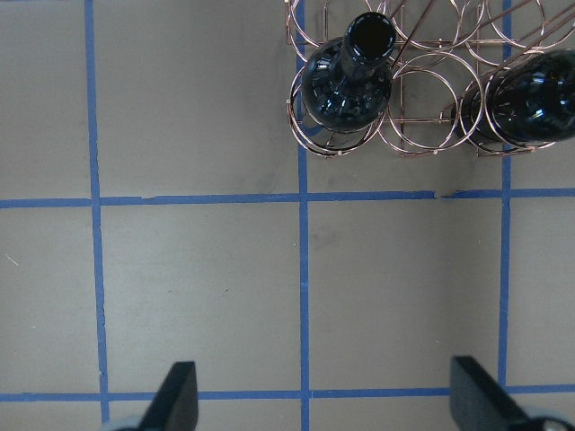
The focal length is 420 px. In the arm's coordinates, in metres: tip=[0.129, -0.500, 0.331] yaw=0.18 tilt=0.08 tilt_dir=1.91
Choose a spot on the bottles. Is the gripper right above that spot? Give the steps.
Bottles: at (346, 90)
Going straight down, the gripper lands at: (304, 261)
Gap right in the image ~ 0.029 m
Gap up in the image ~ 0.147 m
Image right, in the arm's axes = (cos(yaw), sin(yaw)) = (cos(0.18), sin(0.18)) = (0.984, 0.179)
Image up, in the arm's axes = (-sin(yaw), cos(yaw)) = (-0.179, 0.984)
Move = gap right * image right + gap up * image up = 0.029 * (0.984, 0.179) + 0.147 * (-0.179, 0.984) = (0.002, 0.150) m
Target = tip + move = (0.129, -0.500) + (0.002, 0.150) = (0.131, -0.350) m
Distance to move = sqrt(0.002**2 + 0.150**2) = 0.150 m
Lined up (within 0.02 m)? 0.150 >= 0.02, so no
